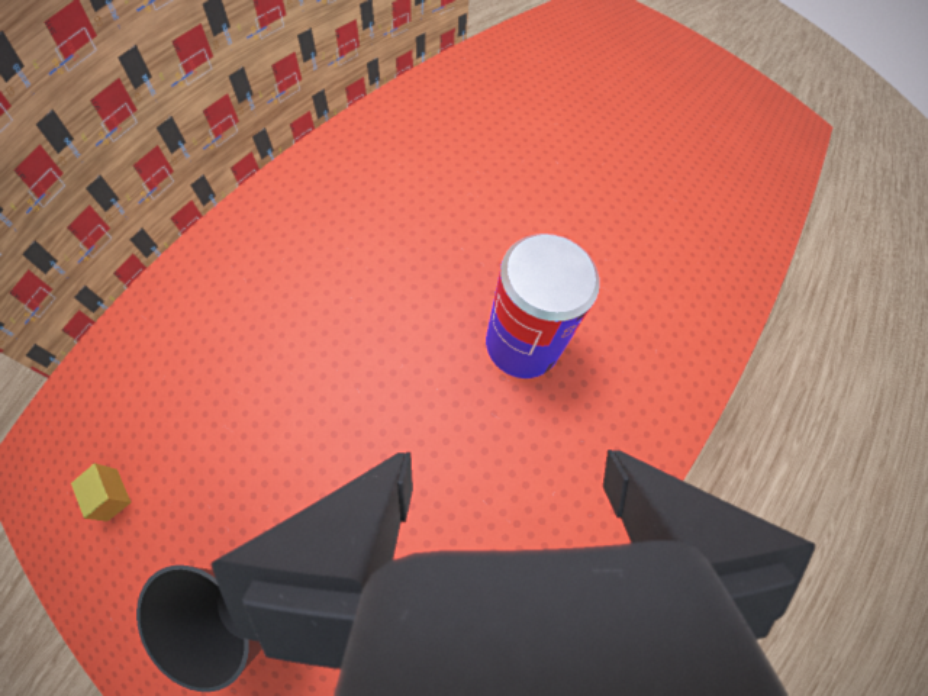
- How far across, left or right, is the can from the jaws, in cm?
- 3.2 centimetres right
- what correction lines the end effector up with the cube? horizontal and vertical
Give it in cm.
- 32.4 centimetres left, then 13.3 centimetres down
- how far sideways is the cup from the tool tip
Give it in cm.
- 21.5 centimetres left
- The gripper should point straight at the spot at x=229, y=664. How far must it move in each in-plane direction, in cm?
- 17.7 centimetres left, then 21.3 centimetres down
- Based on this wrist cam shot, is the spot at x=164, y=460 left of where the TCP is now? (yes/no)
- yes
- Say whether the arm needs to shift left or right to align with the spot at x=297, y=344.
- left
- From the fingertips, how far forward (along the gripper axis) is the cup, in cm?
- around 8.4 centimetres
